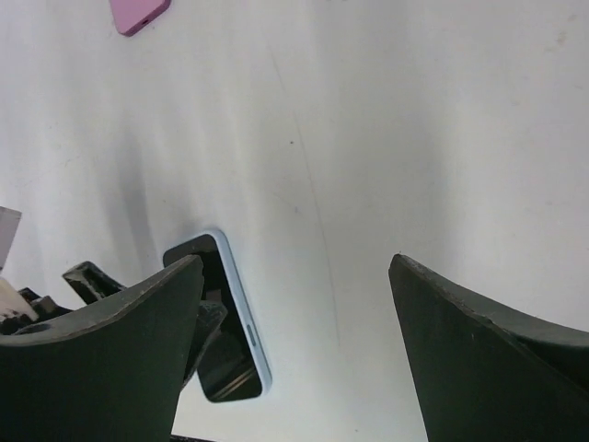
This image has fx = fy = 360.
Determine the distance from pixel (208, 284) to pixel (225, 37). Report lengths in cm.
That's roughly 22 cm.
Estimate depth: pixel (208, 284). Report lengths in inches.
Pixel (208, 284) sits about 13 in away.
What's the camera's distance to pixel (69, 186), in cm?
Looks like 42 cm.
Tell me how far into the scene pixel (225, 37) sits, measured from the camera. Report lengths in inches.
Estimated at 12 in.
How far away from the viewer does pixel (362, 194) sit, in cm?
Looks like 26 cm.
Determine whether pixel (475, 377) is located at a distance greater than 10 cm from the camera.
No.
